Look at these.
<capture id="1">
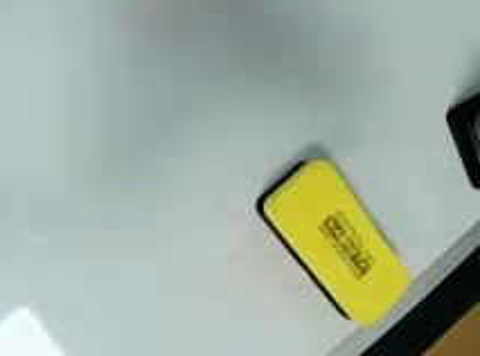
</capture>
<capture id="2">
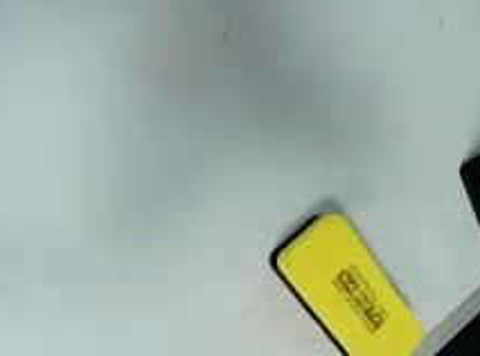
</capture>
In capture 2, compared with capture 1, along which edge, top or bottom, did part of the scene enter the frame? Top.
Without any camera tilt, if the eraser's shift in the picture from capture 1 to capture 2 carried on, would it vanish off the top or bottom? Bottom.
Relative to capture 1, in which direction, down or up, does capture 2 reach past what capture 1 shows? Up.
